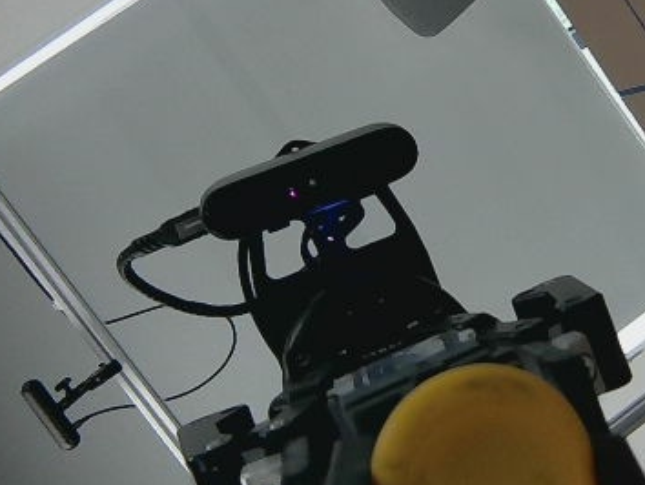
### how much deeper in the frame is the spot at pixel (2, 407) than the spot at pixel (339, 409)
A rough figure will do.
2.4m

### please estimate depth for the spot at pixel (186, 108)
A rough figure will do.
2.6m

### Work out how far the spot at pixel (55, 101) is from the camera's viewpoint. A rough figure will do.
2.6m

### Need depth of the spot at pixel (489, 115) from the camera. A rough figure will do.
2.6m

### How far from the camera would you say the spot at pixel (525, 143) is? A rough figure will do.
2.6m

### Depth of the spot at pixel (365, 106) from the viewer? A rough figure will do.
2.6m

